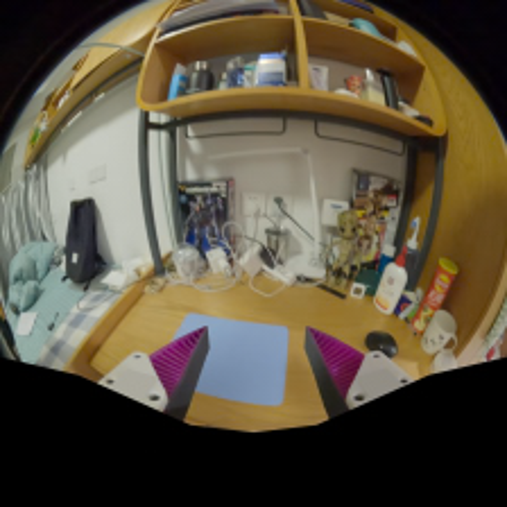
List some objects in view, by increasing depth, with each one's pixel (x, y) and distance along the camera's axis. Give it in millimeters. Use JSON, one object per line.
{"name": "black computer mouse", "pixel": [376, 340], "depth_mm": 355}
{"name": "blue mat", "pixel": [245, 363], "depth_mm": 369}
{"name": "white bottle", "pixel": [392, 281], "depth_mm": 428}
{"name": "blue bottle", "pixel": [388, 254], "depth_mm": 567}
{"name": "wooden figurine", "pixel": [340, 272], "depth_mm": 589}

